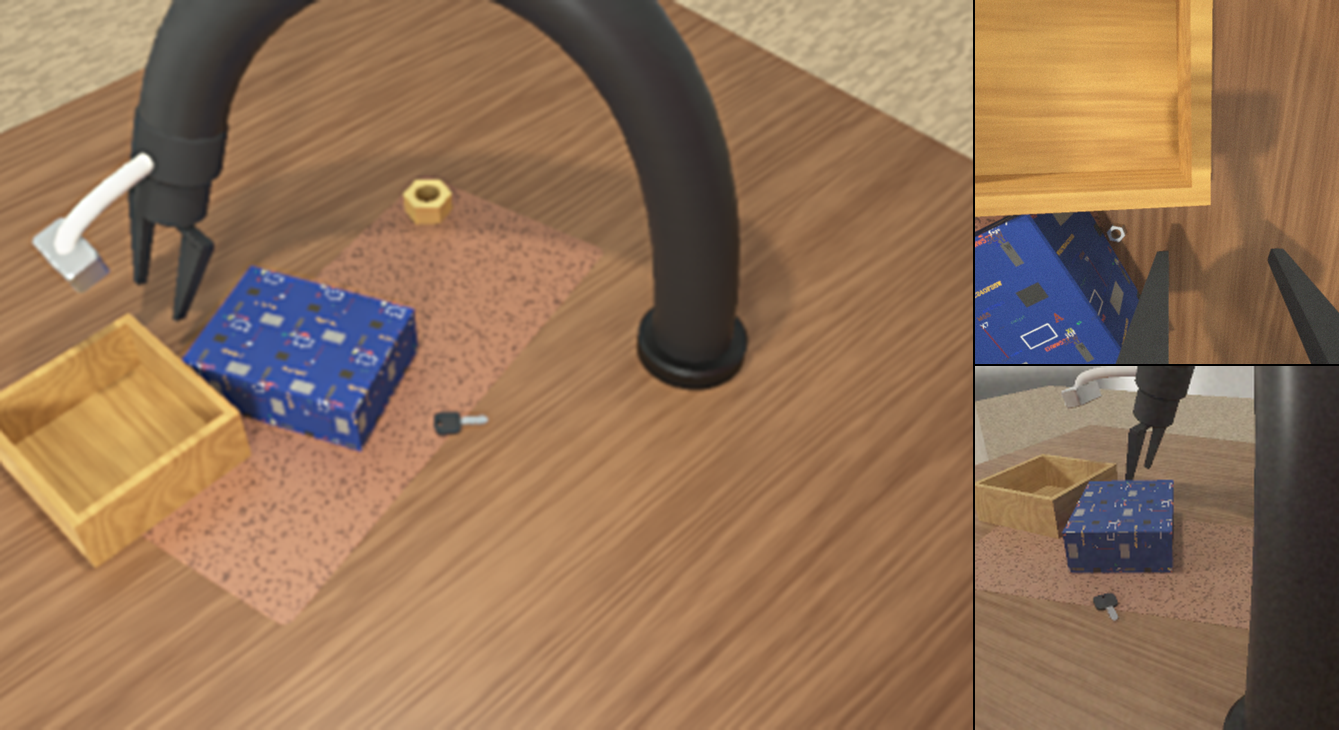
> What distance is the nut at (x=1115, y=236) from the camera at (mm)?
147
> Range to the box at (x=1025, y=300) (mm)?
100
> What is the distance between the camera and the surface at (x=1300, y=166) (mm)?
140
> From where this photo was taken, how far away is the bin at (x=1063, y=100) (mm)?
129
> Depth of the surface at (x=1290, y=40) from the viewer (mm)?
125
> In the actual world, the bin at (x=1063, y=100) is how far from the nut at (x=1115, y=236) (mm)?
84
